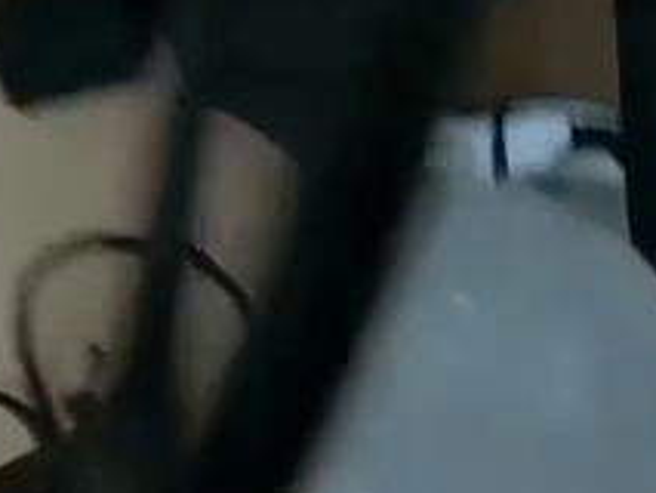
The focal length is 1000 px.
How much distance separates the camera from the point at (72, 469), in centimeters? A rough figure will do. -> Looks like 9 centimeters.
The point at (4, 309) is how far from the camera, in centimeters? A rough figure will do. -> The camera is 32 centimeters from the point at (4, 309).
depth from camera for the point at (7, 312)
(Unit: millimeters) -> I'd estimate 316 millimeters.
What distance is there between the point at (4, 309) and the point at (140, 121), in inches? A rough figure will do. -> About 3 inches apart.
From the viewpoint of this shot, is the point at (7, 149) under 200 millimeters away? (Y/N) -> N.
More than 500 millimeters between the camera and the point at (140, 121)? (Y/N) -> N.
